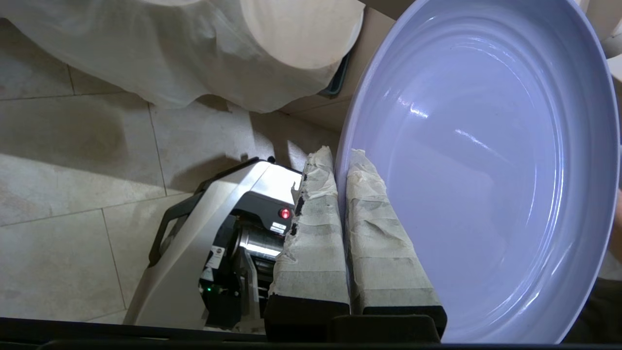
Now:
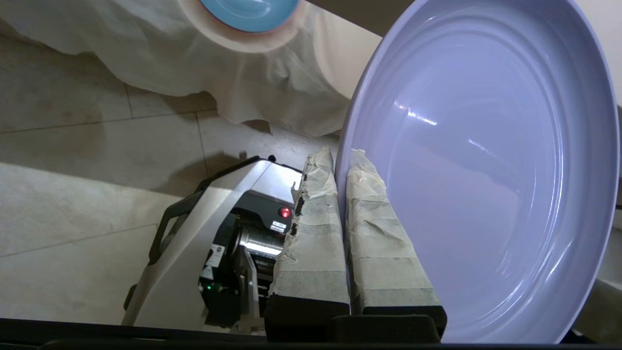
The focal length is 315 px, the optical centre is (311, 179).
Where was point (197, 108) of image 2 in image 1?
hidden
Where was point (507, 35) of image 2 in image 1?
moved
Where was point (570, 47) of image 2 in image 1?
moved
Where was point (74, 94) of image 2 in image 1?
[5, 65]
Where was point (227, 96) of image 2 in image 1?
[151, 61]
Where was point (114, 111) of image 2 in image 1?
[53, 86]
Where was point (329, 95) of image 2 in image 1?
[262, 58]
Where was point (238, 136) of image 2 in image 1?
[193, 118]
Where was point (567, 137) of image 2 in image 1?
moved
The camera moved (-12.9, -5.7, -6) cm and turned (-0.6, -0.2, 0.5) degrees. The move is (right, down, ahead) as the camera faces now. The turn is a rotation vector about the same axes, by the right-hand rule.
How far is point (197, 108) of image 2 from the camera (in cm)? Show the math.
In image 1: hidden, so can't triangulate
Depth by eye ≈ 97.8 cm
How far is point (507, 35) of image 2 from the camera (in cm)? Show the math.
In image 1: it moved, so can't triangulate
Depth by eye ≈ 16.8 cm
